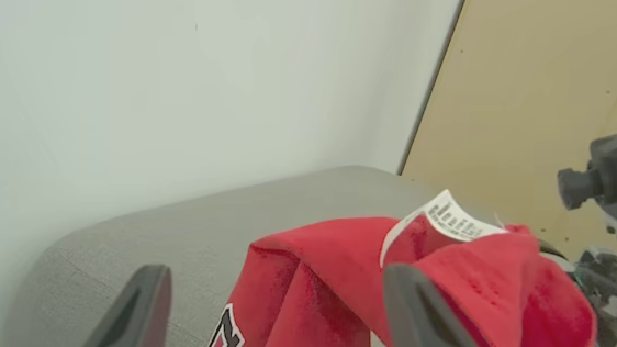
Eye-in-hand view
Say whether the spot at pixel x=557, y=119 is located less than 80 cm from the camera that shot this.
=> No
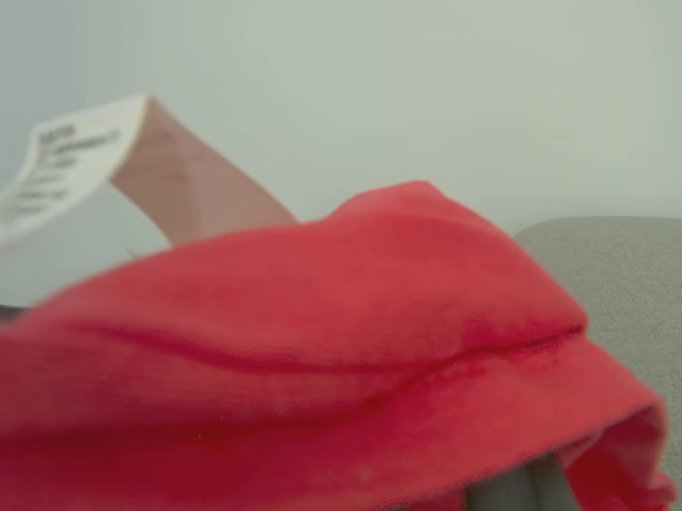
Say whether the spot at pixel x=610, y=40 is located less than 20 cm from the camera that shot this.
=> No
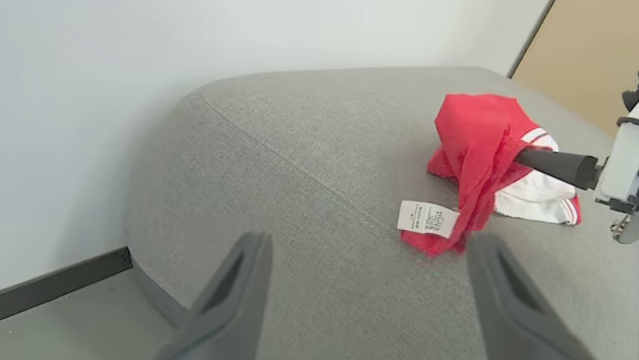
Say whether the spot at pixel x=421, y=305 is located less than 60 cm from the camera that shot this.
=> Yes
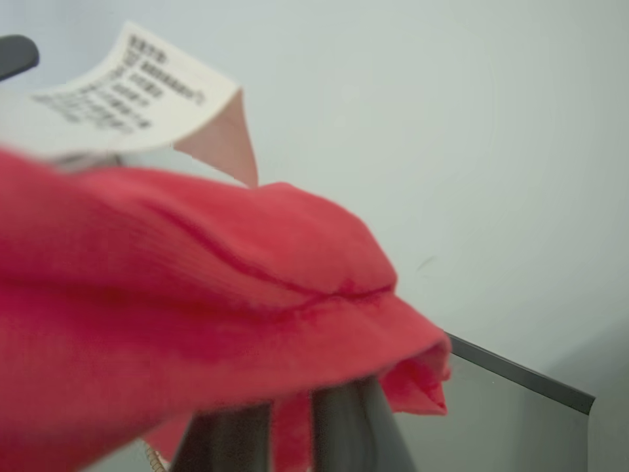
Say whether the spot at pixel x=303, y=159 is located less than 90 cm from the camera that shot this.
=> Yes
